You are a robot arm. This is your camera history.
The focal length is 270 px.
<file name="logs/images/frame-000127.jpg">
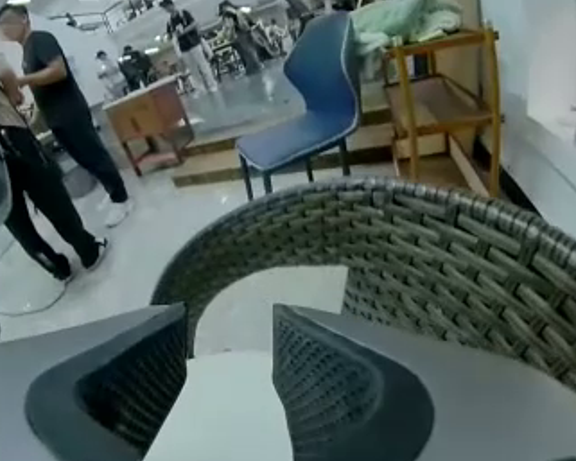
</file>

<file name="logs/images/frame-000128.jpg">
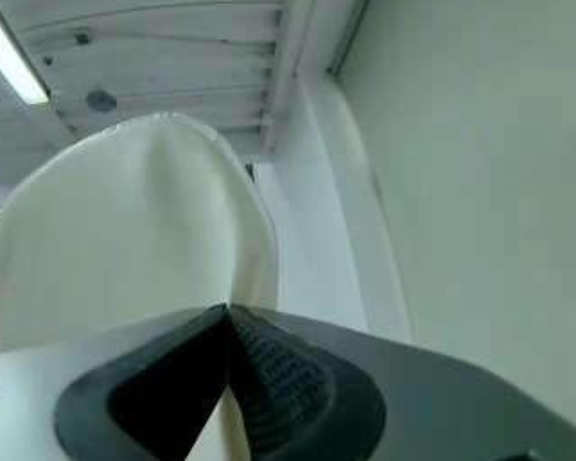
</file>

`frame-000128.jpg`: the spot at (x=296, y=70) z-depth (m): 1.54
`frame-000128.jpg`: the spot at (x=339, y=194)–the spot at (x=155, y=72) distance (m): 1.48
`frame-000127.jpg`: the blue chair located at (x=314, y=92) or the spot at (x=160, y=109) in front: blue chair located at (x=314, y=92)
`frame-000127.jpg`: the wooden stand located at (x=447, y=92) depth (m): 0.88
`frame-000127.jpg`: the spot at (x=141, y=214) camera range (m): 1.68
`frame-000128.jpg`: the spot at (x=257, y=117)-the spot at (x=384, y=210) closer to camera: spot at (x=384, y=210)
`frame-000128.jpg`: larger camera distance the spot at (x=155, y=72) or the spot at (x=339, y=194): spot at (x=155, y=72)
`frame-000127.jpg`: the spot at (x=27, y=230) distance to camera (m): 0.94
